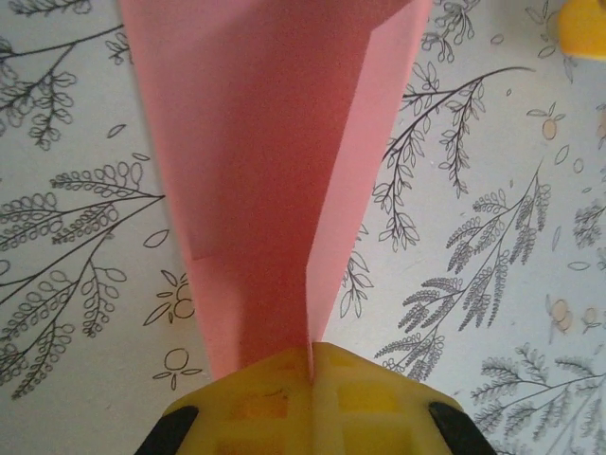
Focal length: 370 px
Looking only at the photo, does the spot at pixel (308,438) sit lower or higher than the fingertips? lower
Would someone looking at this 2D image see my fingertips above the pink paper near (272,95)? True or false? false
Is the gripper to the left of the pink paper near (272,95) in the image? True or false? false
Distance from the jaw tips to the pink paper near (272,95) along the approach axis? 3.8 cm
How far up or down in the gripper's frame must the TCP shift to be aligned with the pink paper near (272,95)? 6.0 cm up
